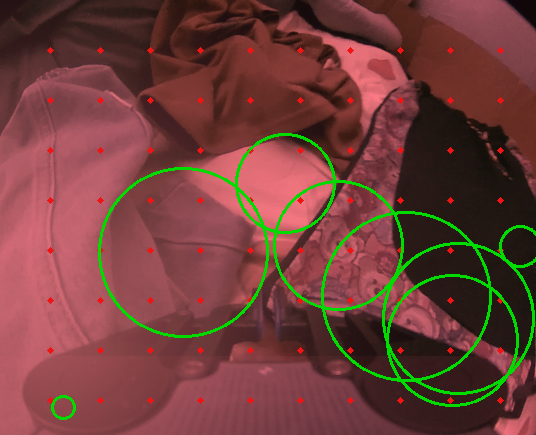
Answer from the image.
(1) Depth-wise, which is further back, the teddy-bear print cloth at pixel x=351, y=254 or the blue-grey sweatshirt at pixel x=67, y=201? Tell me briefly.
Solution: That's the teddy-bear print cloth.
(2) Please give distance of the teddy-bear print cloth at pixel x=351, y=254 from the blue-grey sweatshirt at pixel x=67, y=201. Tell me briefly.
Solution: That's roughly 21.3 cm.
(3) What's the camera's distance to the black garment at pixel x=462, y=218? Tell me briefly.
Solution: Roughly 24.7 cm from the viewpoint.
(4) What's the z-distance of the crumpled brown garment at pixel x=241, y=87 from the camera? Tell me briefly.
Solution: 23.3 cm.
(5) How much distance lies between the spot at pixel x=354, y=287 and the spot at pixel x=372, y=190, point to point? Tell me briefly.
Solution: Straight line: 10.6 cm.
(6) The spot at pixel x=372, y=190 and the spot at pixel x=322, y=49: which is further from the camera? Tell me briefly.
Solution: It's the spot at pixel x=322, y=49.
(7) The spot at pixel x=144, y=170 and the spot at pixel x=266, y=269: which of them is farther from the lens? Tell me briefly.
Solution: the spot at pixel x=144, y=170
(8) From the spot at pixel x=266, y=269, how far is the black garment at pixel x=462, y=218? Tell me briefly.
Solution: ~26.5 cm
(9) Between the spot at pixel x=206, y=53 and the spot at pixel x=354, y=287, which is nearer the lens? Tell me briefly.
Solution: the spot at pixel x=354, y=287
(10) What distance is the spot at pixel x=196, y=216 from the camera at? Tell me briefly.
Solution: The camera is 18.7 cm from the spot at pixel x=196, y=216.
